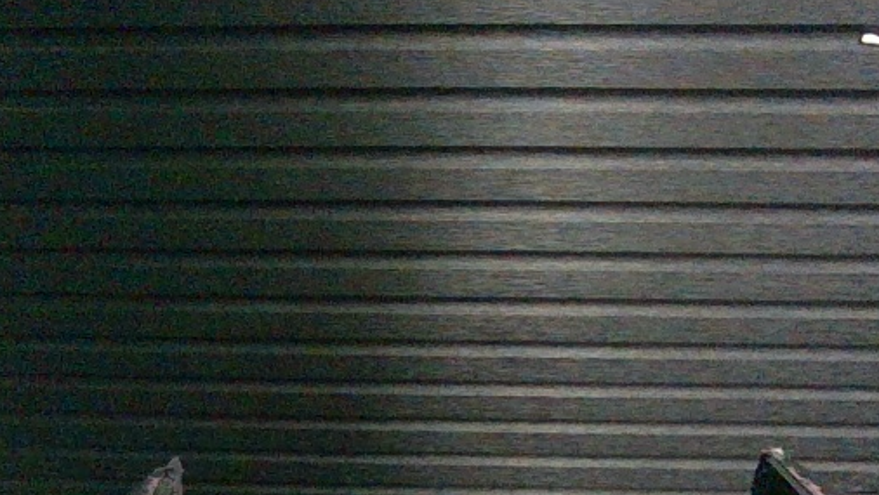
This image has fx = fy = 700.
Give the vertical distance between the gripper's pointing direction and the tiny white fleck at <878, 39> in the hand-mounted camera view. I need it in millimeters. up: 33 millimeters
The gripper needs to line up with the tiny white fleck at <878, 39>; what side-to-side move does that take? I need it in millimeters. right: 167 millimeters
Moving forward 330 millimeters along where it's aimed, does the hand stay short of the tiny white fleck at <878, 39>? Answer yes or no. no
